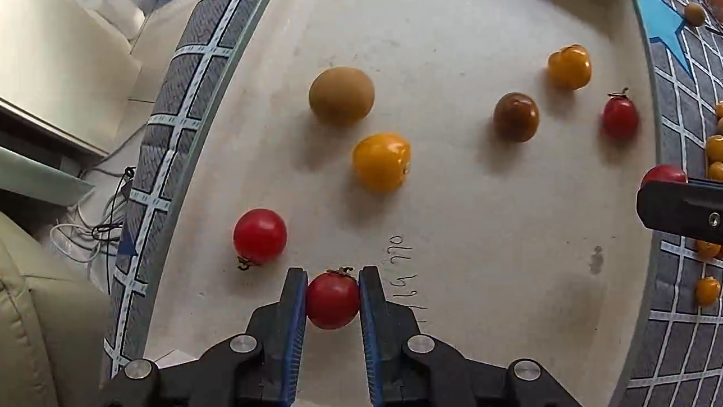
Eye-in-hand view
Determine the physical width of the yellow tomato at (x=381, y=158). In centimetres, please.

Roughly 2.2 centimetres.

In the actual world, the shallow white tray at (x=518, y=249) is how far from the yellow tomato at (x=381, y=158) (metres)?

I'd say 0.079 metres.

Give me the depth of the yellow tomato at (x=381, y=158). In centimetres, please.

It's about 13.3 centimetres away.

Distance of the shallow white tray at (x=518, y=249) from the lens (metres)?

About 0.142 metres from the camera.

